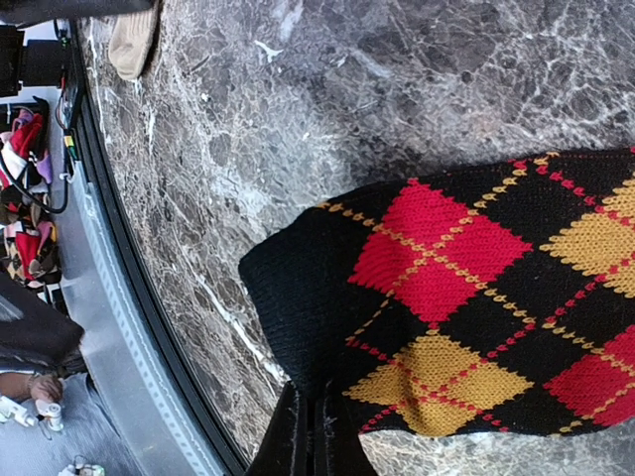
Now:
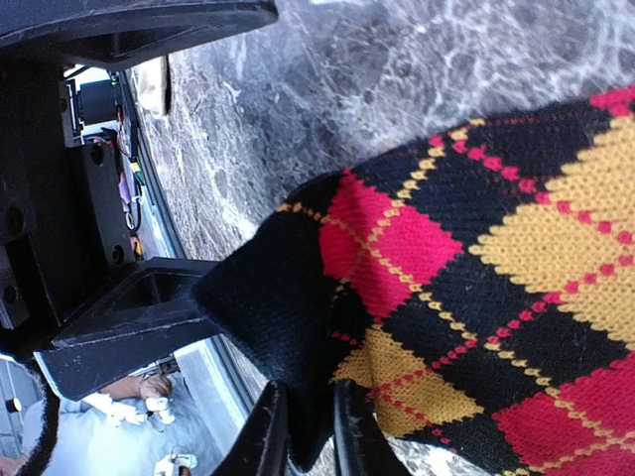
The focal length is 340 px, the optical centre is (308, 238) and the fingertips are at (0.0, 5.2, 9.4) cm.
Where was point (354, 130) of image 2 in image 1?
[444, 103]
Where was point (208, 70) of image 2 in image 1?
[231, 28]
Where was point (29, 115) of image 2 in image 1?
out of view
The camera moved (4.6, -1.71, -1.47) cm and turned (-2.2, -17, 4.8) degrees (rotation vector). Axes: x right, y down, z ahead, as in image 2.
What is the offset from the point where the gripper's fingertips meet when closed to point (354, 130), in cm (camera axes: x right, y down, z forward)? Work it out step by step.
In image 1: (444, 103)
Lens distortion: significant, but it mostly cancels in the depth
Corrected for the turn = (444, 103) rotated by (2.2, 17, -4.8) degrees = (569, 42)
Disparity in x = 569 - 354 = 215 px
Pixels from centre = 569 - 308 = 261 px
Depth = (focal length * move right - pixels from centre * move ahead) / disparity = (340 * 4.6 - 261 * (-1.47)) / 215 = (1564 - (-383.67)) / 215 = 1947.67 / 215 = 9.1 cm
Right of the camera ≈ 1.3 cm
Down from the camera ≈ -3.0 cm
Offset = (right, down, depth) - fingertips = (1.3, -3.0, 9.1) - (0.0, 5.2, 9.4) = (1.3, -8.2, -0.3) cm
If I closed now, would that point be between the fingertips? no
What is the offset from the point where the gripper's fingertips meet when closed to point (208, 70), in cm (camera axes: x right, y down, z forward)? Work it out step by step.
In image 1: (231, 28)
Lens distortion: significant, but it mostly cancels in the depth
Corrected for the turn = (231, 28) rotated by (2.2, 17, -4.8) degrees = (315, 19)
Disparity in x = 315 - 208 = 107 px
Pixels from centre = 315 - 308 = 7 px
Depth = (focal length * move right - pixels from centre * move ahead) / disparity = (340 * 4.6 - 7 * (-1.47)) / 107 = (1564 - (-10.29)) / 107 = 1574.29 / 107 = 14.7 cm
Right of the camera ≈ -4.8 cm
Down from the camera ≈ -8.1 cm
Offset = (right, down, depth) - fingertips = (-4.8, -8.1, 14.7) - (0.0, 5.2, 9.4) = (-4.8, -13.3, 5.3) cm
If I closed now, would that point be between the fingertips? no
